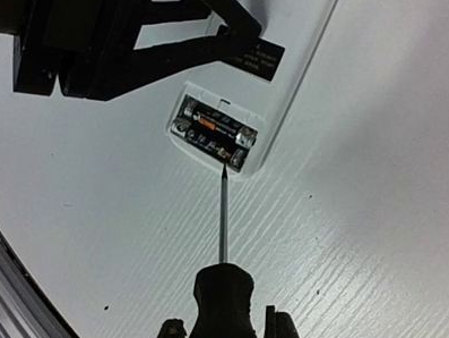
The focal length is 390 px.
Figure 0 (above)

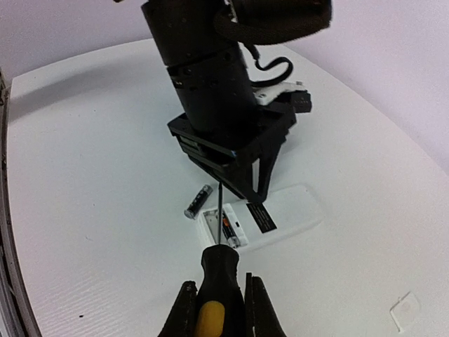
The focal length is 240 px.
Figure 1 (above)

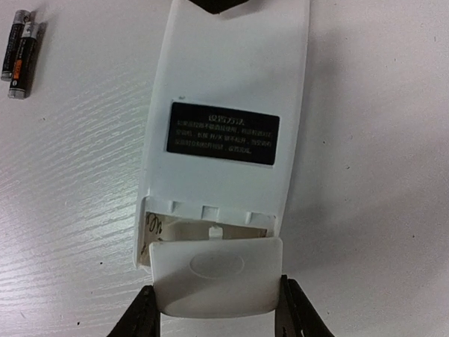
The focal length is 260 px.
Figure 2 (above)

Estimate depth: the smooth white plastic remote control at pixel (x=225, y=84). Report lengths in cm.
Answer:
About 8.5 centimetres from the camera.
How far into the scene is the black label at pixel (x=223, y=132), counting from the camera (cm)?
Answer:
About 8.6 centimetres from the camera.
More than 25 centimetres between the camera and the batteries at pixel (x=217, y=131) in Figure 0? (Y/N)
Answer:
N
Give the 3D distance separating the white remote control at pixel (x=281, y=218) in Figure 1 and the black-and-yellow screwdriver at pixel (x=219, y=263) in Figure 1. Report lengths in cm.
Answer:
It's about 17.2 centimetres.
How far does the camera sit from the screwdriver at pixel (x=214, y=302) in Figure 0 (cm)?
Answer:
Its depth is about 9.6 centimetres.
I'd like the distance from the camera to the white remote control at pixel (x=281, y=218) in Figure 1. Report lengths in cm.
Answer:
Approximately 25.5 centimetres.
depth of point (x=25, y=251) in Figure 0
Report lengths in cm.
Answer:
About 29.3 centimetres.
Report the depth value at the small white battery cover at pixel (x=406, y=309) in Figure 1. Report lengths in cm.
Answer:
Maybe 19.2 centimetres.
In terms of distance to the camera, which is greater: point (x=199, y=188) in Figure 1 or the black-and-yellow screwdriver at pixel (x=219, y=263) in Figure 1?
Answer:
Point (x=199, y=188) in Figure 1.
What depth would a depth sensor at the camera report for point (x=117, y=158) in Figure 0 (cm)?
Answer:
Approximately 24.0 centimetres.
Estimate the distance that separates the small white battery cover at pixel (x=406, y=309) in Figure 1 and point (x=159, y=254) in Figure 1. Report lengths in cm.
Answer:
About 29.2 centimetres apart.
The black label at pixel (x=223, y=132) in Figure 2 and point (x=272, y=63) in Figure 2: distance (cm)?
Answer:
3.0 centimetres
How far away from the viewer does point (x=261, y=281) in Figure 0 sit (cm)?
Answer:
Its depth is about 20.0 centimetres.
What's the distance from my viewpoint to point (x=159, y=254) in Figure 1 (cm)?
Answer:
That's 21.3 centimetres.
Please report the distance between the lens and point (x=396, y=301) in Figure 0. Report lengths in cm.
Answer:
That's 16.9 centimetres.
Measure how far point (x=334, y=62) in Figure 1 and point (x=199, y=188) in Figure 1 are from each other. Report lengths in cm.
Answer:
The distance is about 54.3 centimetres.
